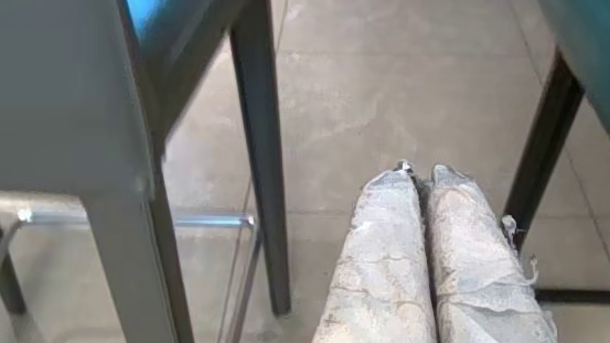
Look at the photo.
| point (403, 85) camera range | 1.565 meters |
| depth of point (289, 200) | 1.258 meters |
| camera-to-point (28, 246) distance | 1.168 meters |
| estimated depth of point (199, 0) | 0.529 meters |
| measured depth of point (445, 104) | 1.502 meters |
